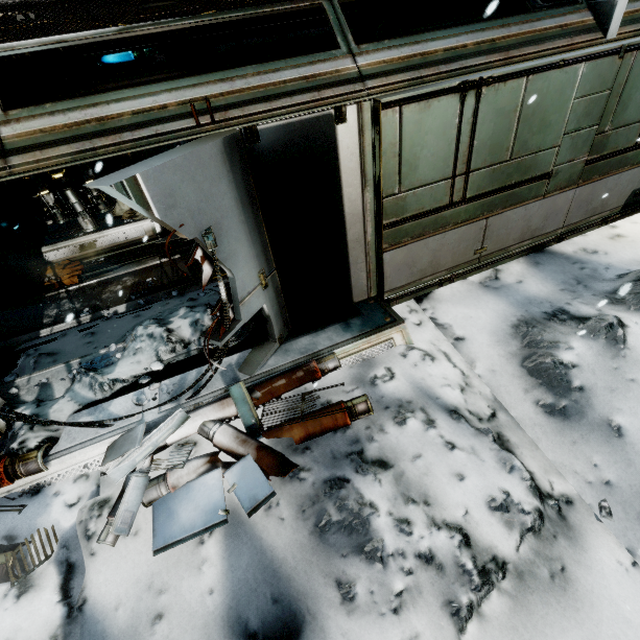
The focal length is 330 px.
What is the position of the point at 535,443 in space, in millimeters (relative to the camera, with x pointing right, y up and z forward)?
(2540, -1452, 3939)

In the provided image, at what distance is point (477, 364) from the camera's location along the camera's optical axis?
4.63 meters

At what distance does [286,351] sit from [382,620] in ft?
9.77

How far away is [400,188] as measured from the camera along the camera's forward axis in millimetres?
4230

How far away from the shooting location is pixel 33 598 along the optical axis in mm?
3110

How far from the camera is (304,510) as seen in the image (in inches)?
130

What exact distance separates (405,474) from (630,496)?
2424 mm

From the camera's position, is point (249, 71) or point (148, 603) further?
point (249, 71)

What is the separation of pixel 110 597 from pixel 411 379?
150 inches

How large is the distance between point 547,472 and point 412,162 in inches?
154

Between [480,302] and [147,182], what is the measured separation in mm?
4793

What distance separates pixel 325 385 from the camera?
4467 mm

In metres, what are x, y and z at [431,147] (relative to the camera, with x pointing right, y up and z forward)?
(1.37, 2.11, 4.06)

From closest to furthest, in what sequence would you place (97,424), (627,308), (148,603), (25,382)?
1. (148,603)
2. (97,424)
3. (627,308)
4. (25,382)

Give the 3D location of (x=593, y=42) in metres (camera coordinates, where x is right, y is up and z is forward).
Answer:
(3.64, 3.70, 4.38)

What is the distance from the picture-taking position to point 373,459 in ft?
11.1

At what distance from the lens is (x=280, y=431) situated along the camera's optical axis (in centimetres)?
378

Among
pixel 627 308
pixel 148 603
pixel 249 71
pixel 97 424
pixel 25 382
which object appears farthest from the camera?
pixel 25 382

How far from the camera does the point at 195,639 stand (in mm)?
2840

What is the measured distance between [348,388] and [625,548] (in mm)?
3118

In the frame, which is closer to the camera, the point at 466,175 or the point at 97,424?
the point at 97,424

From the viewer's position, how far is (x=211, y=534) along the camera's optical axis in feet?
11.1

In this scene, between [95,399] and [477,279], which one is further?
[477,279]
